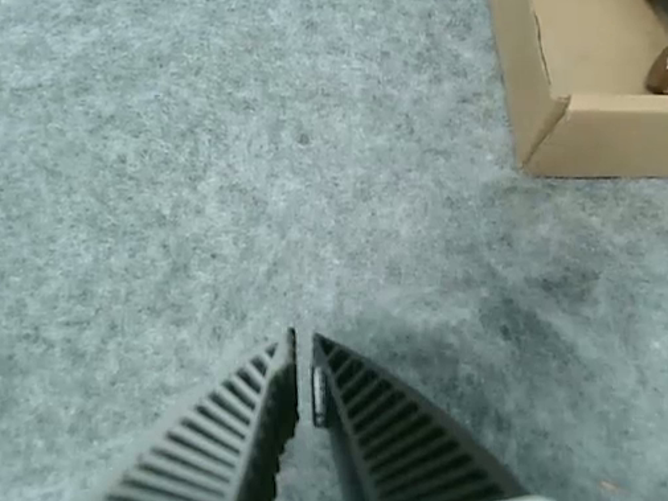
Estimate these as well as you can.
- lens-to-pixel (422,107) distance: 0.209 m.
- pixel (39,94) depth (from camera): 0.212 m.
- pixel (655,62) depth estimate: 0.209 m.
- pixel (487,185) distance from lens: 0.196 m.
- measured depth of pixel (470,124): 0.206 m.
